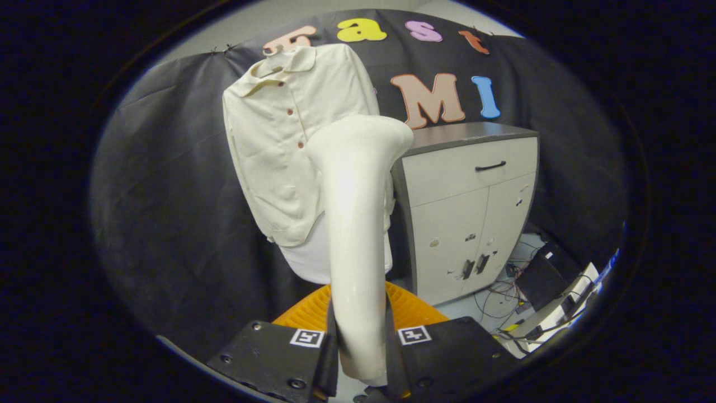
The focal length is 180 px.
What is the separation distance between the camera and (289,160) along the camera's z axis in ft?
1.336

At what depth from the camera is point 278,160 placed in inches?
16.02

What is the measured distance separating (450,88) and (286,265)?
1189 millimetres

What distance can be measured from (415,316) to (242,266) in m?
0.675

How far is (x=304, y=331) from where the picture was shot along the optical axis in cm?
6.7

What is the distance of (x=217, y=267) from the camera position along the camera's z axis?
44.9cm

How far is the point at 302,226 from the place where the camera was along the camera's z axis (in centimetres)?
47.3

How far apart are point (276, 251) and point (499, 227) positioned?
2.841 ft

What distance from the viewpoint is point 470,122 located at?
0.704m

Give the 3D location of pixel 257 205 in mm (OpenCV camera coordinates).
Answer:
(-296, -12, 459)

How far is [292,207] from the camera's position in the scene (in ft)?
1.500

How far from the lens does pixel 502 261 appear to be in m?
0.659

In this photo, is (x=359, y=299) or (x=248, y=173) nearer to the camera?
(x=359, y=299)

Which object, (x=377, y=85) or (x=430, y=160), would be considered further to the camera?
(x=377, y=85)

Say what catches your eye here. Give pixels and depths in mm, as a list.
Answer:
- shirt [279,145]: 391 mm
- garment steamer [358,224]: 103 mm
- cabinet [470,212]: 476 mm

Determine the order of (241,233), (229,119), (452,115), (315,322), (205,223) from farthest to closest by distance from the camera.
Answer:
(452,115)
(241,233)
(205,223)
(229,119)
(315,322)

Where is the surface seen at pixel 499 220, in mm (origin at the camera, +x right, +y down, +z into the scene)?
(479, 48, 509)

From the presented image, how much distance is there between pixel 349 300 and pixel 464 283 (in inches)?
33.37
